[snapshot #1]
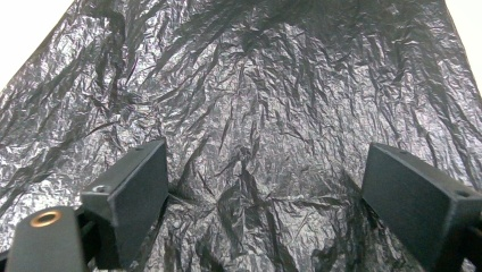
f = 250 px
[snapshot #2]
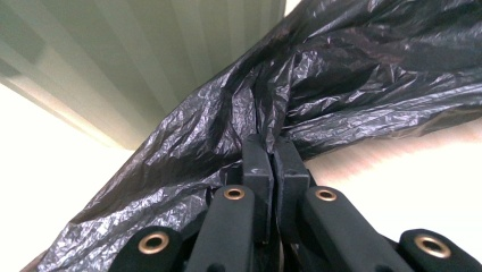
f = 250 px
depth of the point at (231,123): 0.118 meters
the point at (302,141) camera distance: 0.113 meters
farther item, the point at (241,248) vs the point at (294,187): The point at (294,187)
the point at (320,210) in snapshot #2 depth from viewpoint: 0.064 meters
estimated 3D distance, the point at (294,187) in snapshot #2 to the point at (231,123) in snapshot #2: 0.052 meters
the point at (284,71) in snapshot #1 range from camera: 0.156 meters
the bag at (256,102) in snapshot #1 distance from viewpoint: 0.146 meters
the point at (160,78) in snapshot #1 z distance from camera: 0.153 meters
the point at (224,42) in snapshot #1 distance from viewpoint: 0.168 meters
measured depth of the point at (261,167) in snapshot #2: 0.081 meters
